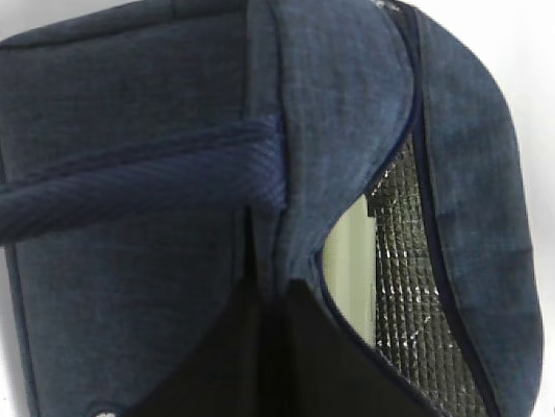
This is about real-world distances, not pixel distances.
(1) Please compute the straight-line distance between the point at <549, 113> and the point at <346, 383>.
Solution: 20.1 inches
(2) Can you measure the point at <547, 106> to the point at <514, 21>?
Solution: 3.5 inches
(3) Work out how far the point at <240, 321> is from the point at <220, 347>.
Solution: 0.4 inches
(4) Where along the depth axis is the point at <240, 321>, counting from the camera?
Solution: 3.7 inches
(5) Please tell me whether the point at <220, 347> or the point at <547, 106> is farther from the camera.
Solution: the point at <547, 106>
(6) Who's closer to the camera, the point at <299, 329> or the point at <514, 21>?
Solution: the point at <299, 329>
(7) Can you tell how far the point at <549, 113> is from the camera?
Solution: 19.9 inches
